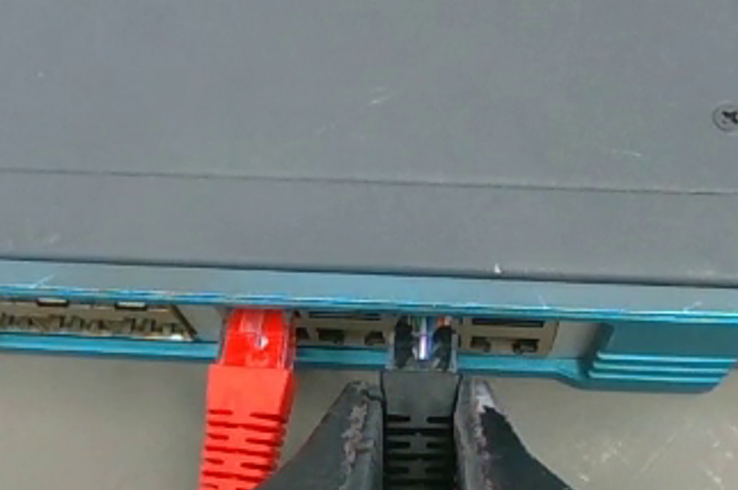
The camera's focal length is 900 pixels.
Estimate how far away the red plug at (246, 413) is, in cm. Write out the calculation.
Real size ≈ 1.3 cm
Edge pixels: (207, 410), (287, 417)
Apparent size = √((287 − 207)² + (417 − 410)²) = 80 px
Depth = focal length × real size ÷ apparent size = 900 × 1.3 ÷ 80 = 14.6 cm
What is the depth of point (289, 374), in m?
0.148
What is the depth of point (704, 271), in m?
0.142
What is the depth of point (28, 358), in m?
0.182
